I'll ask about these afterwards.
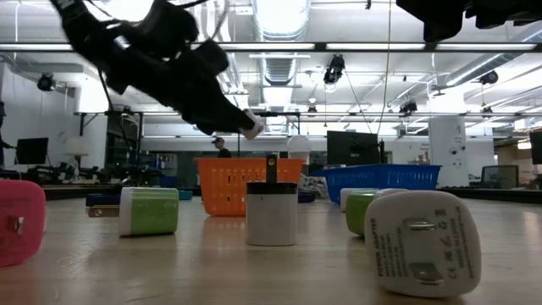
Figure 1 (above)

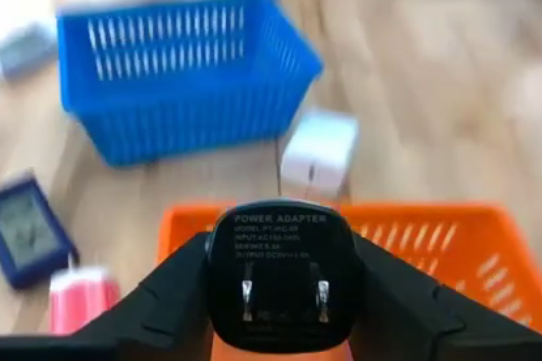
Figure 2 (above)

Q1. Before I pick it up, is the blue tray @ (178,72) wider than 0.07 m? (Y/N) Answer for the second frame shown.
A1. Y

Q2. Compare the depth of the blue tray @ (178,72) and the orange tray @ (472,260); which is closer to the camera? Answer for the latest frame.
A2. orange tray

